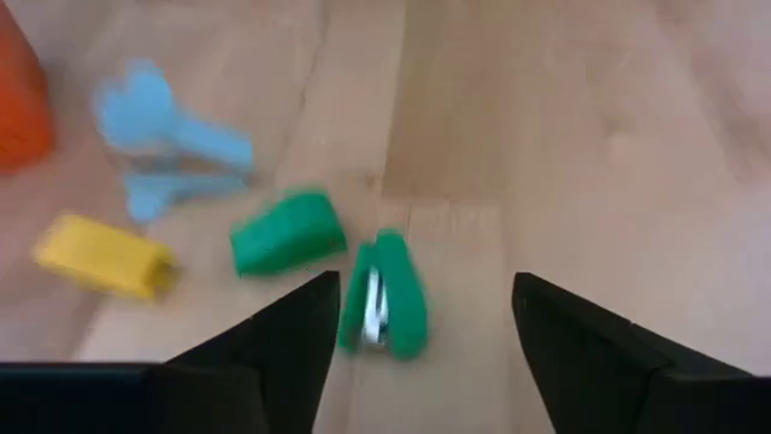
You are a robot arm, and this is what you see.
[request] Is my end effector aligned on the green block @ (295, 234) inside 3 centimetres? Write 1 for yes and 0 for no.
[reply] 0
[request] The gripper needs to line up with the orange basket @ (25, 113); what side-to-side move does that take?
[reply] The off-center distance of the orange basket @ (25, 113) from the gripper centerline is 16.3 centimetres left.
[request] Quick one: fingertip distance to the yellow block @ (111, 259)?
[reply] The straight-line distance between the gripper tips and the yellow block @ (111, 259) is 10.2 centimetres.
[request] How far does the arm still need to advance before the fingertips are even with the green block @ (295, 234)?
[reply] Measured along the approach axis, the fingertips are short of the green block @ (295, 234) by 2.0 centimetres.
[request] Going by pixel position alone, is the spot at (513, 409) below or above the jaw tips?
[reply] In the camera image, the spot at (513, 409) is below the jaw tips.
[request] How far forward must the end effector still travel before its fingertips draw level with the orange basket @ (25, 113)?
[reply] Counting only the direction the gripper points, the orange basket @ (25, 113) is ahead of the jaw tips by 7.1 centimetres.
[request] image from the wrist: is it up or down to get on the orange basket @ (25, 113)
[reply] Going by the hand-eye camera, the hand must shift toward the orange basket @ (25, 113) up.
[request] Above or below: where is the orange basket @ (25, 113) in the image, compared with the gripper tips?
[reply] In the image, the orange basket @ (25, 113) is above the gripper tips.
